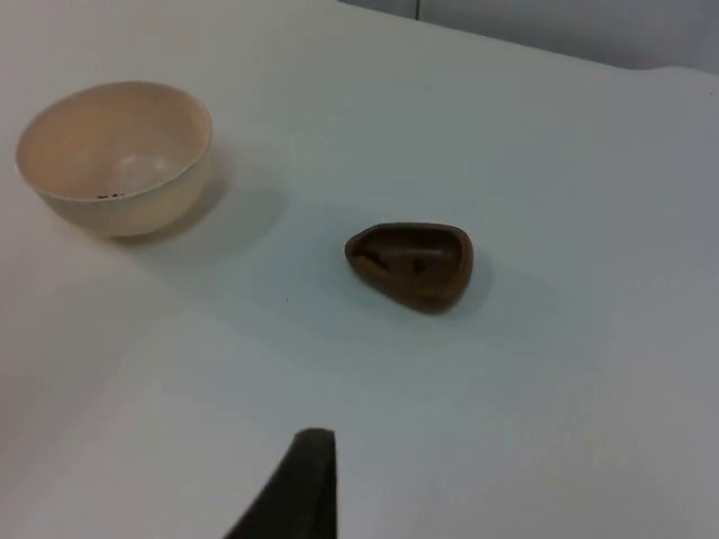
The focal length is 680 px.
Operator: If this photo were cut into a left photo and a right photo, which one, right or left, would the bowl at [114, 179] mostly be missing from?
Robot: Right
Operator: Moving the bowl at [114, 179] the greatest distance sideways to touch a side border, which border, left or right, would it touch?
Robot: Right
